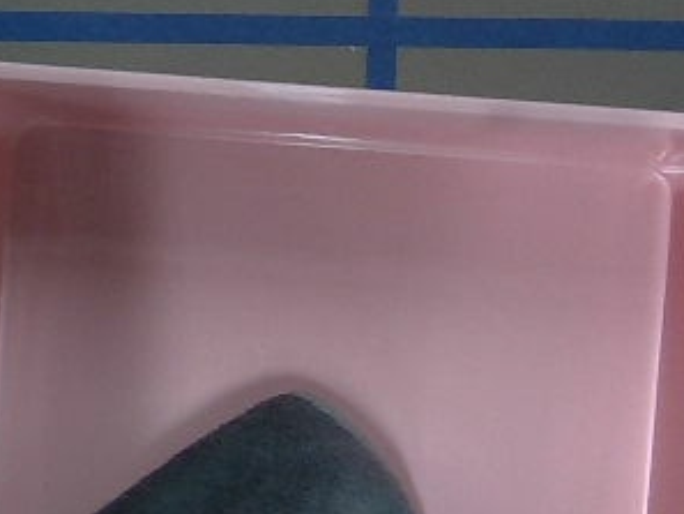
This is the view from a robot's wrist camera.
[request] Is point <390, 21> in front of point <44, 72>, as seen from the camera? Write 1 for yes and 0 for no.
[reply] 0
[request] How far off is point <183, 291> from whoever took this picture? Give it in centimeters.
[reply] In this image, the depth of point <183, 291> is roughly 36.1 centimeters.
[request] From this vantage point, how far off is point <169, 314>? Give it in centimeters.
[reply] From where the picture was taken, point <169, 314> is about 36.2 centimeters away.
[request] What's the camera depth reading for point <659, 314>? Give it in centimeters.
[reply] The distance between the lens and point <659, 314> is 37.4 centimeters.
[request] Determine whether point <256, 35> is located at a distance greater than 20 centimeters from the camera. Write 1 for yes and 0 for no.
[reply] 1
